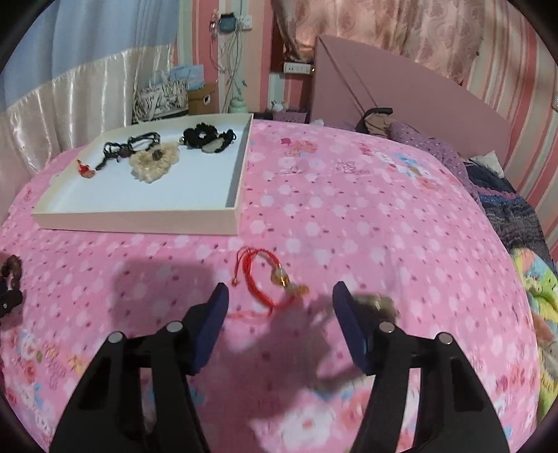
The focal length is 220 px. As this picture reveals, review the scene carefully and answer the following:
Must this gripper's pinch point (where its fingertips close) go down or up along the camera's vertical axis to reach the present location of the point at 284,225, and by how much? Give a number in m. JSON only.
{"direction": "up", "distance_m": 0.040}

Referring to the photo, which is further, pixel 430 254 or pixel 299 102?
pixel 299 102

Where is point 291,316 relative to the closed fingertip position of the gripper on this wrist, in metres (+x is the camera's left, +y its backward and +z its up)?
(-0.008, -0.022, -0.029)

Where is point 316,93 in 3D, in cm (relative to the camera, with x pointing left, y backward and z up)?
(-19.4, -95.5, 71.2)

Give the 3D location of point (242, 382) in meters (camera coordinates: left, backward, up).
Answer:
(0.025, -0.115, -0.103)

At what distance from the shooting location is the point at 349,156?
296mm

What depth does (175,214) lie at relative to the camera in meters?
0.172

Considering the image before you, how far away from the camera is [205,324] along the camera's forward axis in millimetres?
79

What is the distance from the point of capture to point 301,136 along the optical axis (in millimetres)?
331

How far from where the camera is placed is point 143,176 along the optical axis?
235mm

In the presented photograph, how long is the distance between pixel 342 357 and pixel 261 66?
129.7 centimetres

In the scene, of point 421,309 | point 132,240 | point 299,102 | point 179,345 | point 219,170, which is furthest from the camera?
point 299,102

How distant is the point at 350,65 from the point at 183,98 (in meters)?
0.858

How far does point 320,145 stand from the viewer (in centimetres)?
31.2

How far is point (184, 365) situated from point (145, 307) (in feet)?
0.366

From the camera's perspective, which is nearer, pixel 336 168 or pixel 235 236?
pixel 235 236

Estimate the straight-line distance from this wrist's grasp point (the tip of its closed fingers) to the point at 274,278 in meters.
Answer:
0.043

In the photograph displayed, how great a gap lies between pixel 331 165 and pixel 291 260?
6.34 inches

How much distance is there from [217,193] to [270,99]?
44.49 inches

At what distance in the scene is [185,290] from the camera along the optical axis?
15.7 cm

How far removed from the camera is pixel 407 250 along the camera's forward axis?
18.8 cm

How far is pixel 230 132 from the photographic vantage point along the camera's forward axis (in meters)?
0.299

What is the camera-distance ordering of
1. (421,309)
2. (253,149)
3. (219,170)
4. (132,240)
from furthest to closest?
1. (253,149)
2. (219,170)
3. (132,240)
4. (421,309)

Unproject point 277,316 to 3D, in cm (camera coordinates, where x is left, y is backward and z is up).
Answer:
(0.1, -15.1, -6.5)

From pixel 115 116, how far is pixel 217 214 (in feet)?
2.493

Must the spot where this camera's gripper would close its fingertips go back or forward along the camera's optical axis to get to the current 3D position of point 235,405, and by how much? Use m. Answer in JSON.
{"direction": "back", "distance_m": 0.027}

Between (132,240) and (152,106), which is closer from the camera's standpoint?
(132,240)
